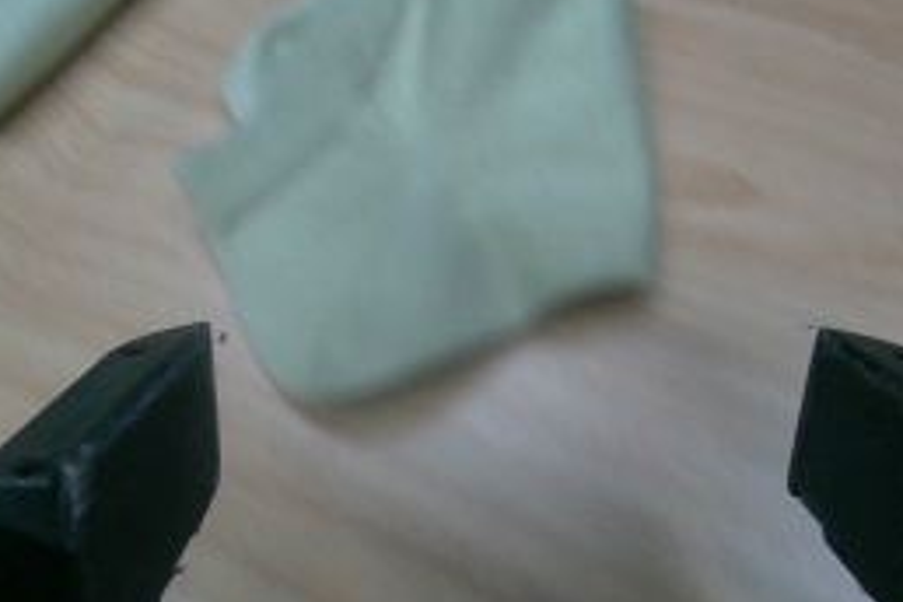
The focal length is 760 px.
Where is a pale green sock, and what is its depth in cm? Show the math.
Pixel: (421, 187)
Edges: (214, 244), (638, 71)
Apparent size = sqrt((638 - 214)^2 + (244 - 71)^2) = 458 px
Physical size ≈ 10.4 cm
Depth = focal length * physical size / apparent size = 760 * 10.4 / 458 = 17.3 cm
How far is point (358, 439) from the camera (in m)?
0.140
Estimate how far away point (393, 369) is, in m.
0.145
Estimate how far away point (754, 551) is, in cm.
12.4
